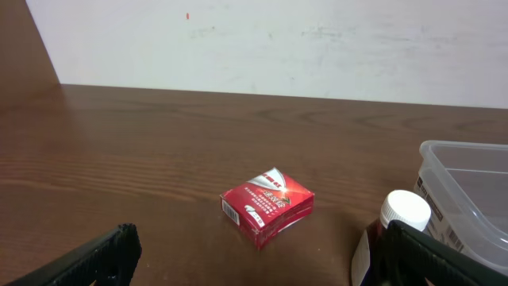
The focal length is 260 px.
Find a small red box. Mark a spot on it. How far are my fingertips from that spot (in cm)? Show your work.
Where the fingertips would meet: at (253, 235), depth ≈ 9.5 cm
Small red box: at (267, 206), depth ≈ 27.8 cm
Forward = object depth - fingertip depth = 27.8 - 9.5 = 18.3 cm
Right of the fingertips ≈ 1.3 cm
Down from the fingertips ≈ 3.3 cm
Distance = sqrt(forward^2 + right^2 + down^2) = sqrt(18.3^2 + 1.3^2 + 3.3^2) = 18.6 cm
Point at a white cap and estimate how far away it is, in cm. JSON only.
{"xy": [407, 208], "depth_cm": 18.2}
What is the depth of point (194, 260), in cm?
26.4
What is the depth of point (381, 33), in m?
0.536
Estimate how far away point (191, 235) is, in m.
0.289
